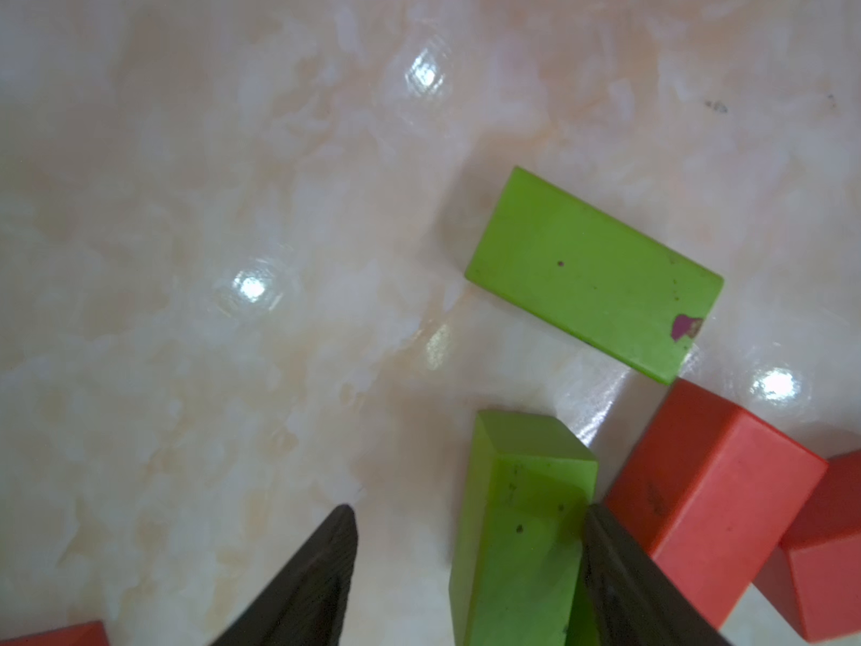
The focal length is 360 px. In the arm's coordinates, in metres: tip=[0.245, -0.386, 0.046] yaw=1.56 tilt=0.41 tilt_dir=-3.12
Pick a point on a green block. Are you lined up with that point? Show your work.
Green block: pixel (560, 259)
Where the gripper would land: (473, 521)
Error right in the image ≈ 0.022 m
Error up in the image ≈ 0.063 m
Image right, in the arm's axes = (cos(yaw), sin(yaw)) = (cos(1.56), sin(1.56)) = (0.011, 1.000)
Image up, in the arm's axes = (-sin(yaw), cos(yaw)) = (-1.000, 0.011)
Move = error right · image right + error up · image up = 0.022 · (0.011, 1.000) + 0.063 · (-1.000, 0.011) = (-0.063, 0.023) m
Goal = tip + move = (0.245, -0.386) + (-0.063, 0.023) = (0.182, -0.363) m
Distance to move = √((-0.063)² + 0.023²) = 0.067 m
Lined up (within 0.02 m)? 0.067 ≥ 0.02, so no
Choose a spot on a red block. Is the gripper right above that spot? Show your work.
Red block: pixel (711, 490)
Where the gripper would land: (473, 521)
Error right in the image ≈ 0.063 m
Error up in the image ≈ 0.007 m
Image right, in the arm's axes = (cos(yaw), sin(yaw)) = (cos(1.56), sin(1.56)) = (0.011, 1.000)
Image up, in the arm's axes = (-sin(yaw), cos(yaw)) = (-1.000, 0.011)
Move = error right · image right + error up · image up = 0.063 · (0.011, 1.000) + 0.007 · (-1.000, 0.011) = (-0.006, 0.063) m
Goal = tip + move = (0.245, -0.386) + (-0.006, 0.063) = (0.239, -0.323) m
Distance to move = √((-0.006)² + 0.063²) = 0.063 m
Lined up (within 0.02 m)? 0.063 ≥ 0.02, so no
